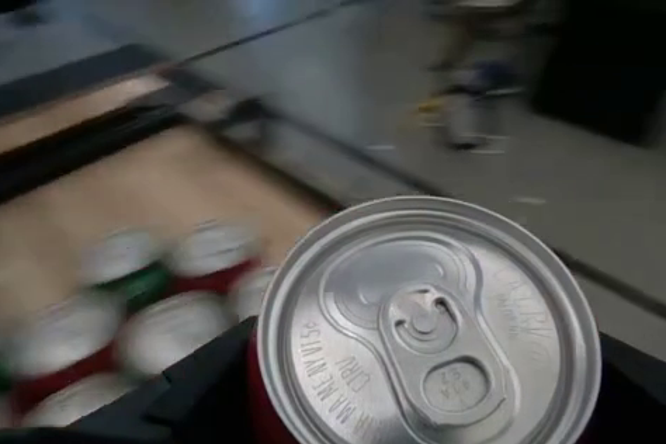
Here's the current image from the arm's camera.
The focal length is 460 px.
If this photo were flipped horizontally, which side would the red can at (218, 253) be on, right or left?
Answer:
right
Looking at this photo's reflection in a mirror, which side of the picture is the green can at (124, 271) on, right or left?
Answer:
right
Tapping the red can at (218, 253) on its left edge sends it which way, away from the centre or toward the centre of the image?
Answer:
toward the centre
